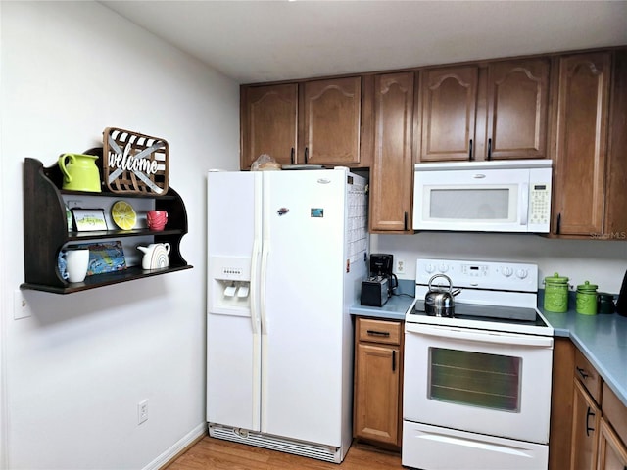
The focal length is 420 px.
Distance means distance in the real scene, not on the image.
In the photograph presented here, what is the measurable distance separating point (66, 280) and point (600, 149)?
273cm

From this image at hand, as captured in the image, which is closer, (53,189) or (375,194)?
(53,189)

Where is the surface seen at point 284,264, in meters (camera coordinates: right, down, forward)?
(-0.17, 0.18, 2.51)

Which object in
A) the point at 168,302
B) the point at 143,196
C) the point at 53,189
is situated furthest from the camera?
the point at 168,302

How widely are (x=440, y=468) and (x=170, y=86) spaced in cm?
263

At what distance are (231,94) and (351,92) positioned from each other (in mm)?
837

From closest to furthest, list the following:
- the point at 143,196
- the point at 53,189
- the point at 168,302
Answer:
the point at 53,189, the point at 143,196, the point at 168,302

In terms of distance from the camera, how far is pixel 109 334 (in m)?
2.01

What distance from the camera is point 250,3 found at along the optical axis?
1.86m

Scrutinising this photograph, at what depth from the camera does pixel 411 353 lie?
7.84ft

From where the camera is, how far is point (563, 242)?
2664 millimetres

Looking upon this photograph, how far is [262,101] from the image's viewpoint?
2.99 metres

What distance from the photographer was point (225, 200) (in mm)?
2584

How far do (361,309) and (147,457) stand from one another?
1432 millimetres

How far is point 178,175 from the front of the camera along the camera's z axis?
95.8 inches

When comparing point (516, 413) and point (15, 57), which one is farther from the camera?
point (516, 413)

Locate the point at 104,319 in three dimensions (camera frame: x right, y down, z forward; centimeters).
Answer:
(-99, 40, 199)

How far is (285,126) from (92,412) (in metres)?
2.05

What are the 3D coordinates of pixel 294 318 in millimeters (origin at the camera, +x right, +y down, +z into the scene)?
(-114, 500, 2504)

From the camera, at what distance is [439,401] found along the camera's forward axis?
7.72ft

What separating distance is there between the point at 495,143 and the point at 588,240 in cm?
84

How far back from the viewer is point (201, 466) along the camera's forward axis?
95.7 inches
